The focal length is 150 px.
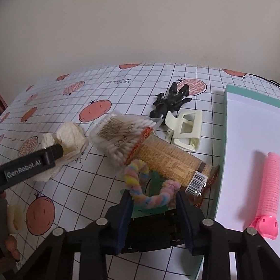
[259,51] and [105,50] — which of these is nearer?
[259,51]

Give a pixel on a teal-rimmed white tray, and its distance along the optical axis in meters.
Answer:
(225,129), 0.169 meters

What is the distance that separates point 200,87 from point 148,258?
0.297 metres

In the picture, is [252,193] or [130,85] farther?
[130,85]

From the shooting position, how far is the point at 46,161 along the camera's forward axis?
0.386 ft

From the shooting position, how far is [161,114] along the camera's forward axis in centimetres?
20.2

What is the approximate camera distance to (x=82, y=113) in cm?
28.9

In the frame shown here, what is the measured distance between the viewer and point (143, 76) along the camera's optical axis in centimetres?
33.9

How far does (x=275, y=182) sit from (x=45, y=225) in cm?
29.4

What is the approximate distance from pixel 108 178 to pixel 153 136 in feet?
0.255

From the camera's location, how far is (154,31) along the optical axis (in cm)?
34.6

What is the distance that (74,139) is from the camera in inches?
8.43

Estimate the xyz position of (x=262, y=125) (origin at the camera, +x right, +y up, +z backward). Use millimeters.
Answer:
(198, 30, -184)

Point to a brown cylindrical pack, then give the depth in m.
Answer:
(170, 163), 0.147 m

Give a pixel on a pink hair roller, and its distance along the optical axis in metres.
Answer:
[269,192], 0.103 metres

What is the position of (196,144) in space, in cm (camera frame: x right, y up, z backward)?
(7.0, -0.5, -17.5)

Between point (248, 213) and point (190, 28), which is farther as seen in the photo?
point (190, 28)

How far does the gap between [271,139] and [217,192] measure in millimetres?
143

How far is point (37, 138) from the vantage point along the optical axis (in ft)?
0.915

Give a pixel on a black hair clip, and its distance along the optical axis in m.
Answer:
(153, 233), 0.110 m

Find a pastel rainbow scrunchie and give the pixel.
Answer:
(147, 185)

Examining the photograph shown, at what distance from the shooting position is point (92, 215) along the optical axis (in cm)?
15.5
